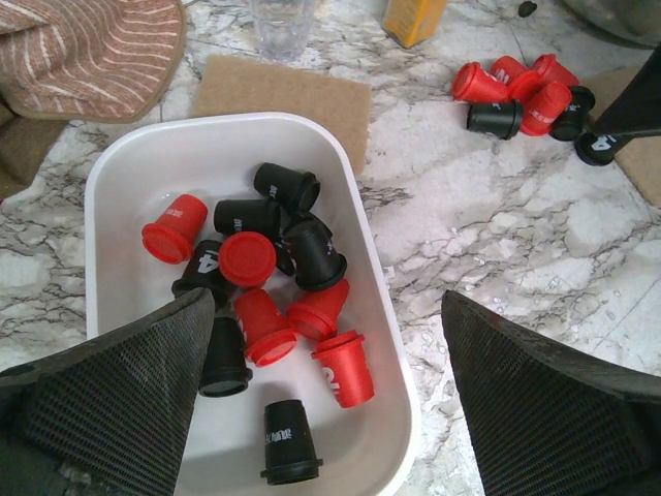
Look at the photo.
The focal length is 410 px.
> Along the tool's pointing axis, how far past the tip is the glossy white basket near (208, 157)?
15.6 cm
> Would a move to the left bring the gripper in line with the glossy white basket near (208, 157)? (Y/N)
Y
